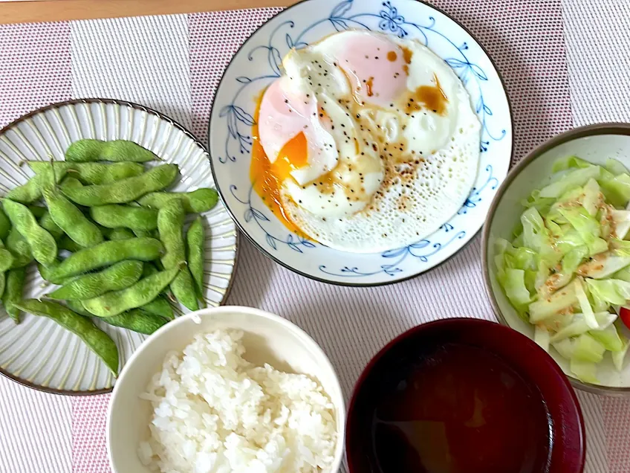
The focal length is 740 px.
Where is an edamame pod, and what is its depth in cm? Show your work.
Pixel: (91, 170)
Edges: (30, 167), (142, 172)
Size in the image = √((142 − 30)² + (172 − 167)²) = 112 px
Physical size ≈ 6.3 cm
Distance = focal length × physical size / size in the image = 740 × 6.3 / 112 = 41.6 cm
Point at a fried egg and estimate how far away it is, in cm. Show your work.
Pixel: (365, 142)
Edges: (255, 146), (478, 137)
Size in the image = √((478 − 255)² + (146 − 137)²) = 223 px
Physical size ≈ 12.9 cm
Distance = focal length × physical size / size in the image = 740 × 12.9 / 223 = 42.8 cm
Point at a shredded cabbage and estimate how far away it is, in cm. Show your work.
Pixel: (579, 261)
Edges: (573, 375), (584, 161)
Size in the image = √((584 − 573)² + (375 − 161)²) = 214 px
Physical size ≈ 11.3 cm
Distance = focal length × physical size / size in the image = 740 × 11.3 / 214 = 39.1 cm
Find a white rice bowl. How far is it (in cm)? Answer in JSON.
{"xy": [236, 431], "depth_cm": 38.3}
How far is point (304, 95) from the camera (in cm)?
42.4
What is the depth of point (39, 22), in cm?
45.3
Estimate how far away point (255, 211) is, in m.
0.422
